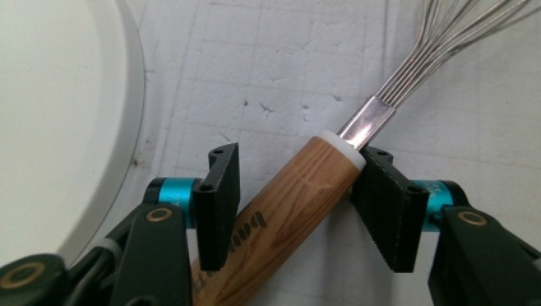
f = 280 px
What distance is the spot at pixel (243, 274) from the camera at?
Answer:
Around 0.08 metres
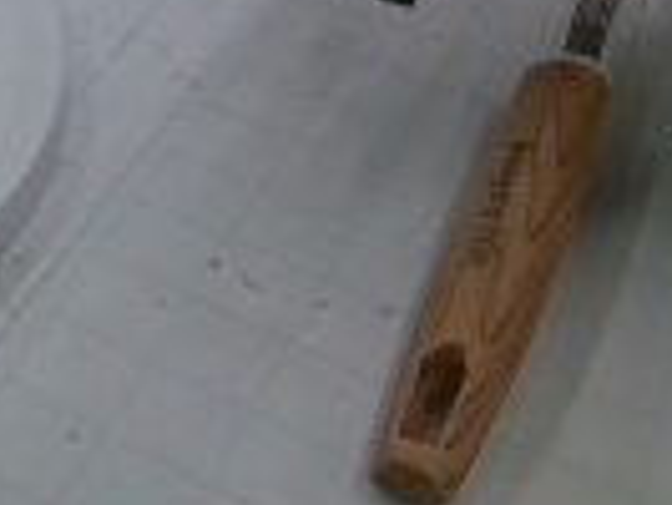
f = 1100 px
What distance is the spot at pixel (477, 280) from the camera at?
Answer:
Around 0.24 metres
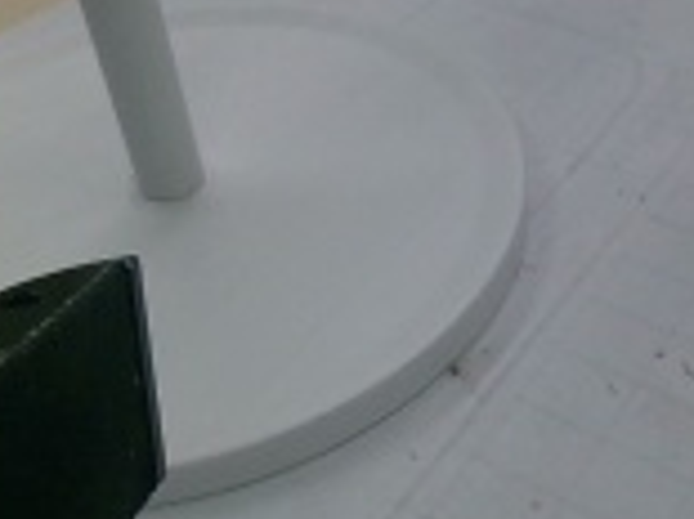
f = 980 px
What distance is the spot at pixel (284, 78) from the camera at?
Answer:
Around 0.34 metres
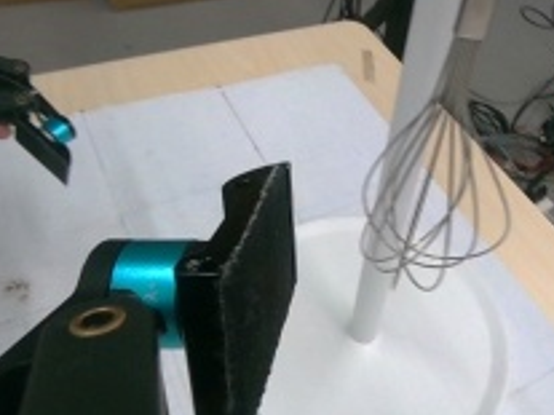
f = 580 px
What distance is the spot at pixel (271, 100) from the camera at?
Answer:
Around 0.59 metres
